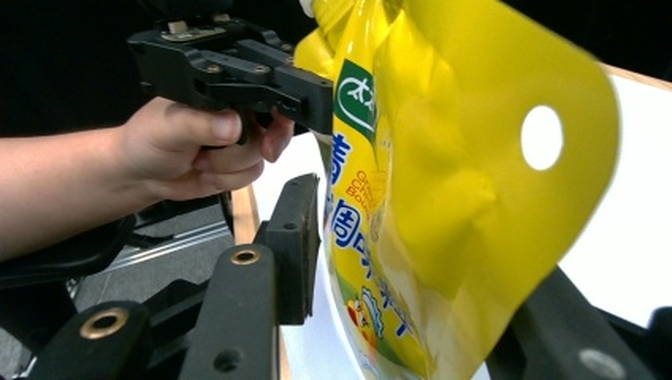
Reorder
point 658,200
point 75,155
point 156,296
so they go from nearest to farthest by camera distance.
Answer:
point 75,155, point 658,200, point 156,296

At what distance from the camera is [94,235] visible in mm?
329

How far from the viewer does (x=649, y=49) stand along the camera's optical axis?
114.1cm

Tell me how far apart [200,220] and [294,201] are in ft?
4.704

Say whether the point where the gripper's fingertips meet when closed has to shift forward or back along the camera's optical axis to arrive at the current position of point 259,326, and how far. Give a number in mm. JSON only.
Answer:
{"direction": "back", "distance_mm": 57}

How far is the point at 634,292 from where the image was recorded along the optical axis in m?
0.230

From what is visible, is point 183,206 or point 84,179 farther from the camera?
point 183,206

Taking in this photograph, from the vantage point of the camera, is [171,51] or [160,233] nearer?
[171,51]

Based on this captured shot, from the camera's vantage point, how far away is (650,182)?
0.301 m

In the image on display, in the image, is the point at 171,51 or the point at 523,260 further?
the point at 171,51

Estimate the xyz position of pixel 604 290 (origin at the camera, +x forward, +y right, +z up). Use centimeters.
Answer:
(23.5, 18.5, -7.0)

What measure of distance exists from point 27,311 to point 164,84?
1.207 ft

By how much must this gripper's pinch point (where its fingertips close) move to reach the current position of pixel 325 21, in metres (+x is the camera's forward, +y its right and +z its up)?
(0.025, -0.013, 0.074)

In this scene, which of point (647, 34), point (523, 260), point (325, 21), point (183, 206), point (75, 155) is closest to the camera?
point (523, 260)

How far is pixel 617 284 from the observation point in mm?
237

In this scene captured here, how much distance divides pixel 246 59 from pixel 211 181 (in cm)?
8.4

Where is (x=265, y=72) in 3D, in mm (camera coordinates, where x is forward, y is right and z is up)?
(157, -32, 54)

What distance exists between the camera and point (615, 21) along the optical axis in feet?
3.763

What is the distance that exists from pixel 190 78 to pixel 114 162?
11.3cm

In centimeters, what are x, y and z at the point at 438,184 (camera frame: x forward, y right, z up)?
(6.2, 1.8, 0.1)

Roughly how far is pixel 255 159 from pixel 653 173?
0.350m

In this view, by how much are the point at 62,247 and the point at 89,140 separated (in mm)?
143

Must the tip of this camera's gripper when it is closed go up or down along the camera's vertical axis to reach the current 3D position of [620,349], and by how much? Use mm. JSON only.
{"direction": "down", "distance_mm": 17}

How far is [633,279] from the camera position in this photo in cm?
23.7

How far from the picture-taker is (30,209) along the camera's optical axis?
0.267 metres

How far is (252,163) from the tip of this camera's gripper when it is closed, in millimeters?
123

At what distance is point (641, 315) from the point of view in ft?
0.715
